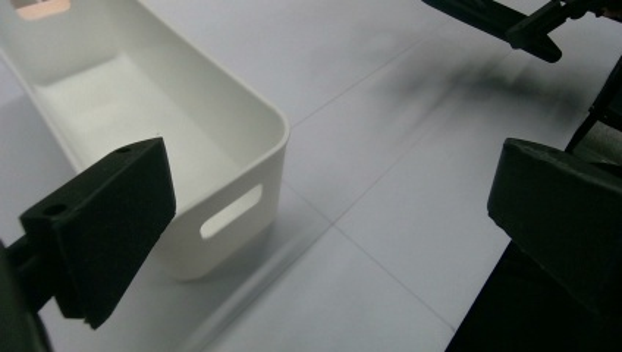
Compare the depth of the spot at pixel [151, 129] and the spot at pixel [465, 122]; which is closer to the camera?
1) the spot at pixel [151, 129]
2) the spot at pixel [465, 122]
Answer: 1) the spot at pixel [151, 129]
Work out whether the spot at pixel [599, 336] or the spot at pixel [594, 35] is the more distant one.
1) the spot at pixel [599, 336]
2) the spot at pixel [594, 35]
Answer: 2) the spot at pixel [594, 35]
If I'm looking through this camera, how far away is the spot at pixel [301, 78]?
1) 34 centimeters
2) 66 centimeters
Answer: 1) 34 centimeters
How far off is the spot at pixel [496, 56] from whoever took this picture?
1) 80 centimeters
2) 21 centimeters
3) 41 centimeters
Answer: 3) 41 centimeters
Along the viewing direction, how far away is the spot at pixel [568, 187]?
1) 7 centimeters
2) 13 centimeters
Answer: 1) 7 centimeters
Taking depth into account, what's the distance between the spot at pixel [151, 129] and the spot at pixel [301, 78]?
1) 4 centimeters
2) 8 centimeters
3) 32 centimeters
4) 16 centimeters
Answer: 4) 16 centimeters
